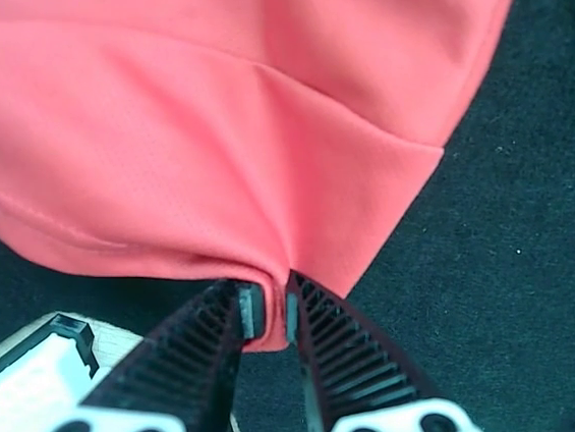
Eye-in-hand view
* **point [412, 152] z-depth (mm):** 135
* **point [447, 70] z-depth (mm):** 129
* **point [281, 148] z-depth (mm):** 143
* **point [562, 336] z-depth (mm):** 179
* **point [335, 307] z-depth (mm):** 112
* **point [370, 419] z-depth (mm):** 77
